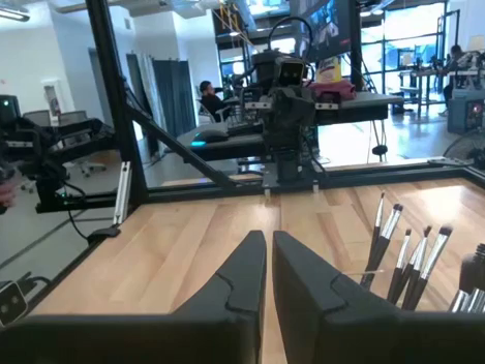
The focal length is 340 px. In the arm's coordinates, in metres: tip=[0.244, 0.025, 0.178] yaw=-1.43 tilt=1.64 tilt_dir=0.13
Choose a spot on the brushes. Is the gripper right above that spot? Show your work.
Brushes: at (397, 276)
Going straight down, the gripper lands: below the picture
Gap right in the picture ≈ 0.114 m
Gap up in the picture ≈ 0.154 m
Picture right, in the arm's axes = (cos(yaw), sin(yaw)) = (cos(-1.43), sin(-1.43)) = (0.140, -0.990)
Picture up, in the arm's axes = (-sin(yaw), cos(yaw)) = (0.990, 0.140)
Move = gap right × picture right + gap up × picture up = 0.114 × (0.140, -0.990) + 0.154 × (0.990, 0.140) = (0.168, -0.091) m
Target = tip + move = (0.244, 0.025) + (0.168, -0.091) = (0.412, -0.066) m
Length of the move = √(0.168² + (-0.091)²) = 0.191 m
Lined up (within 0.02 m)? 0.191 ≥ 0.02, so no
